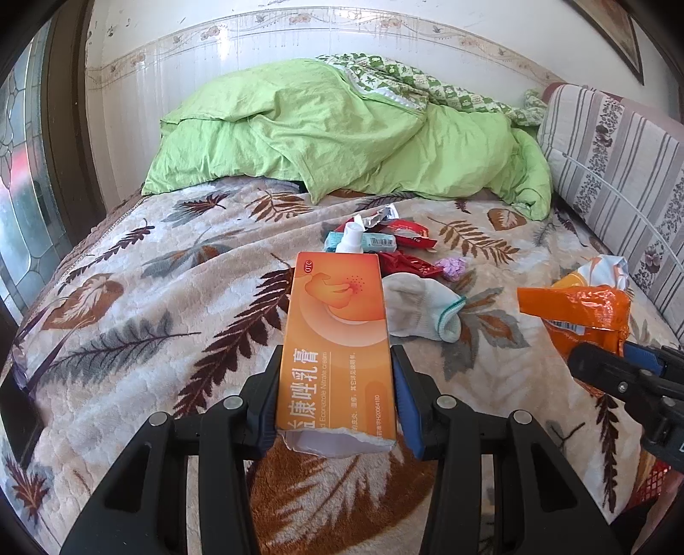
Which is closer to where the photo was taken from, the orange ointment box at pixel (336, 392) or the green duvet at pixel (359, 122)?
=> the orange ointment box
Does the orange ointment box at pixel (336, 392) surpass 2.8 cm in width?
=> yes
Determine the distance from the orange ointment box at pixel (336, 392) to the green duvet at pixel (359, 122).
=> about 53.9 cm
